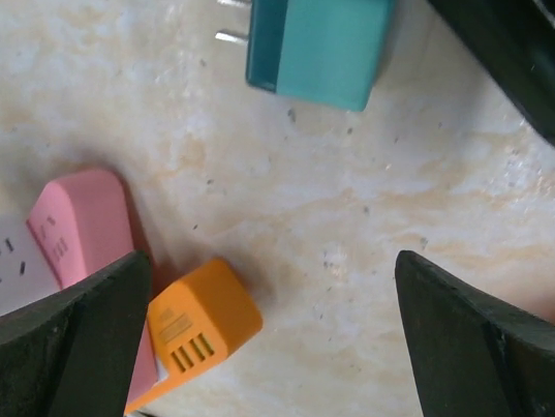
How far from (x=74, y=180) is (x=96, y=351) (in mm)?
143

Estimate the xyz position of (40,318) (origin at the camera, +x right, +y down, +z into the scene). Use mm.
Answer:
(-47, 22, 90)

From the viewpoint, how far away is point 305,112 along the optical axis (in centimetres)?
18.9

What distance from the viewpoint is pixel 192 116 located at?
0.684 feet

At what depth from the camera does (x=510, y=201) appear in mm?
182

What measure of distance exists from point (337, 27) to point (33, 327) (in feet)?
0.381

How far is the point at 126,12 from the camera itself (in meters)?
0.189

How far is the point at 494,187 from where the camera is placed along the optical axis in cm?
18.1

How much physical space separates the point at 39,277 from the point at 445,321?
21.0cm

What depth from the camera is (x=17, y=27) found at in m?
0.212

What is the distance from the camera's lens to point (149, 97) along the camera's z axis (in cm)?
21.0

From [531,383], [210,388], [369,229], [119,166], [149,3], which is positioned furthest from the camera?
[210,388]

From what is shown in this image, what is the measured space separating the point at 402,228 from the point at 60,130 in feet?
0.608

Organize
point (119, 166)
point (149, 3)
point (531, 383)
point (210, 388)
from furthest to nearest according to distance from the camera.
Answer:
point (210, 388)
point (119, 166)
point (149, 3)
point (531, 383)

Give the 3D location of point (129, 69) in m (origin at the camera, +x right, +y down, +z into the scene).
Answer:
(-0.068, -0.064, 0.205)

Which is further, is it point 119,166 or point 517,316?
point 119,166

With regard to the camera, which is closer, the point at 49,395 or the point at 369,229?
the point at 49,395

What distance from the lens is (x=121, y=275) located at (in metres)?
0.122

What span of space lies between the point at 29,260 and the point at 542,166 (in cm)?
24.6

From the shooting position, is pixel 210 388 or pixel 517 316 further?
pixel 210 388

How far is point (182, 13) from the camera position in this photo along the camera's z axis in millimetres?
182

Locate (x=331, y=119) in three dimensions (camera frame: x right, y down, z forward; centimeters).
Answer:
(2.3, -3.7, 18.7)

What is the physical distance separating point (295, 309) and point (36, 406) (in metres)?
0.191
